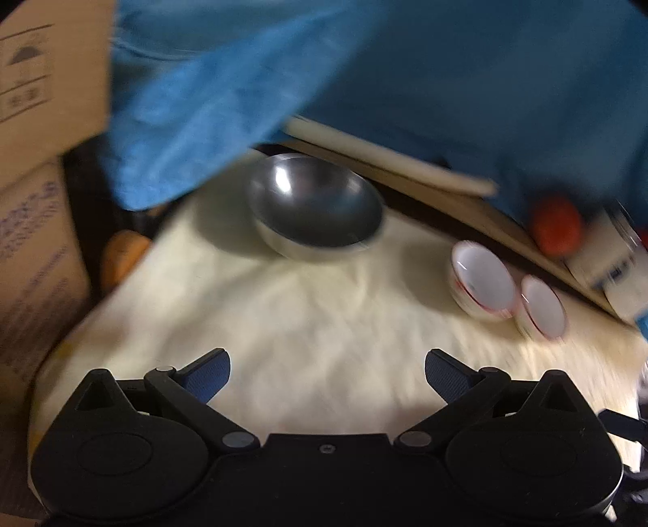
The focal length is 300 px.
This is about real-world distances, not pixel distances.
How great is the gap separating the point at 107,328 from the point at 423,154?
1.093 ft

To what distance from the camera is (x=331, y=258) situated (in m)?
0.23

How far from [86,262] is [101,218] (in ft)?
0.11

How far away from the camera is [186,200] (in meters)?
0.26

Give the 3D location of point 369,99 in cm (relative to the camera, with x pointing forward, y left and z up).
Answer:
(26.5, -4.4, 18.0)

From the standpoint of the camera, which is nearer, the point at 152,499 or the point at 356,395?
the point at 152,499

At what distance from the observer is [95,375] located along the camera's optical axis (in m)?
0.08

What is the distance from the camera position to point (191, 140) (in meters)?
0.19

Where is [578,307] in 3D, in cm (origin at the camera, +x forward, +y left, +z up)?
(33.1, -37.3, -4.1)

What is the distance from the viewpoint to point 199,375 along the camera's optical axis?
10.5 centimetres

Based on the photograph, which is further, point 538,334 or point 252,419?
point 538,334

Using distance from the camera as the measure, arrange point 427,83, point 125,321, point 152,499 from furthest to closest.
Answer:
1. point 427,83
2. point 125,321
3. point 152,499

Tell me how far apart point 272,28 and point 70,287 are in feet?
0.68

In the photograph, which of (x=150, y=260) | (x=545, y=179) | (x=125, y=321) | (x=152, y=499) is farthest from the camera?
(x=545, y=179)

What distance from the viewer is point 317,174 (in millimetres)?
278

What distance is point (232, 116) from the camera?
0.20 m

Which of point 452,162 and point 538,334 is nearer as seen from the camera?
point 538,334

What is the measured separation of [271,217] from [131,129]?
0.463 ft

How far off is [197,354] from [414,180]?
0.25 metres

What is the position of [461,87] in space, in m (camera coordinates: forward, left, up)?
(0.239, -0.137, 0.194)

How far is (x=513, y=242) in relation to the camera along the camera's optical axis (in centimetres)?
28.9

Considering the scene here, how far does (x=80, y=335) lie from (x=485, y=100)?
0.40 metres

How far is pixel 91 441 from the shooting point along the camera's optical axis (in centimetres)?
4.6
